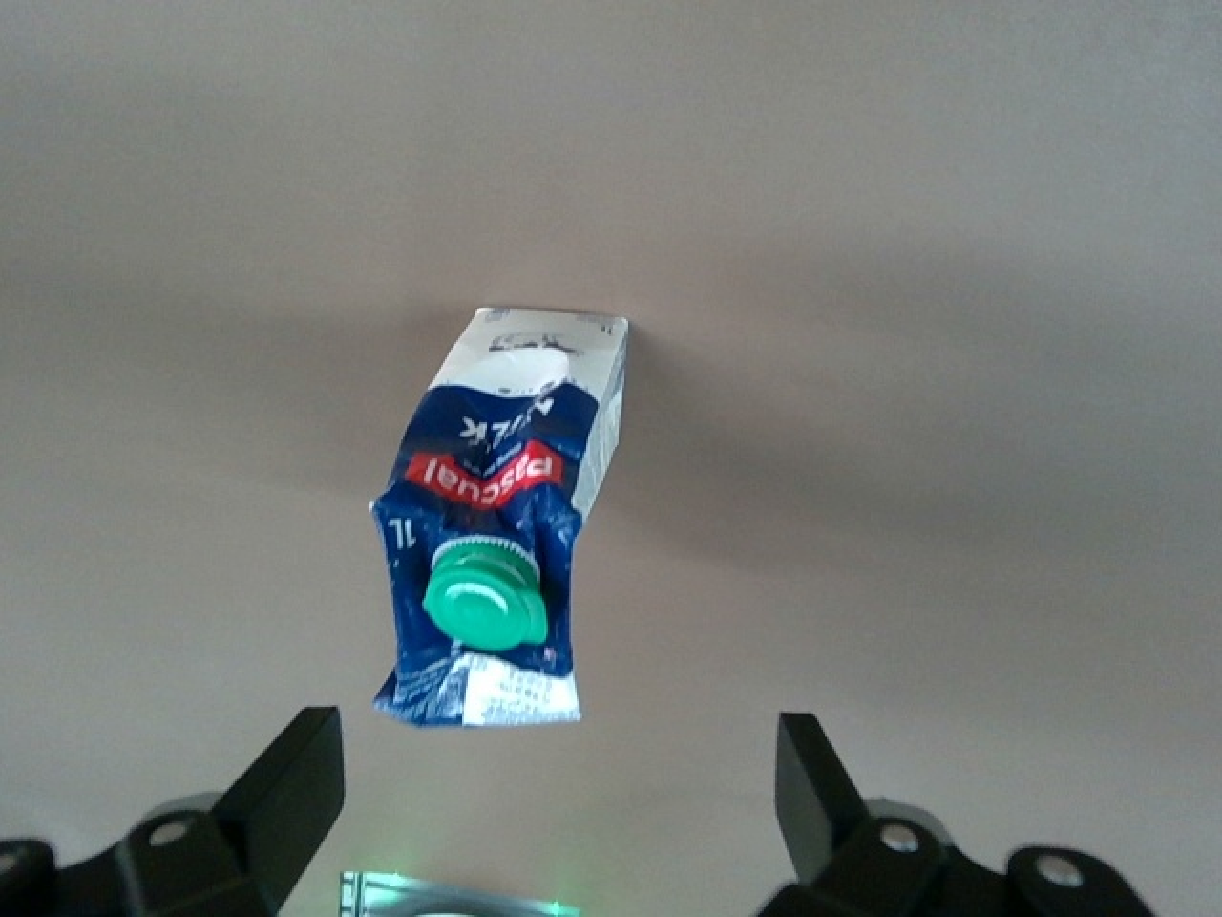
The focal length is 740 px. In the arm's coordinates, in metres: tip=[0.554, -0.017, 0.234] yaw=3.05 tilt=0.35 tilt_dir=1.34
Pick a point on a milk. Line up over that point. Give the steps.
Milk: at (506, 554)
Going straight down, the gripper lands at: (599, 468)
Offset right in the picture ≈ -0.020 m
Offset up in the picture ≈ 0.015 m (measured in the arm's xy plane; from this camera angle, the point appears below the landing spot)
Picture right, in the arm's axes = (cos(yaw), sin(yaw)) = (cos(3.05), sin(3.05)) = (-0.996, 0.091)
Picture up, in the arm's axes = (-sin(yaw), cos(yaw)) = (-0.091, -0.996)
Move = offset right × picture right + offset up × picture up = -0.020 × (-0.996, 0.091) + 0.015 × (-0.091, -0.996) = (0.019, -0.017) m
New position = tip + move = (0.554, -0.017) + (0.019, -0.017) = (0.573, -0.034) m
Distance to move = √(0.019² + (-0.017)²) = 0.025 m
Lined up to begin with (within 0.02 m)? 0.025 ≥ 0.02, so no
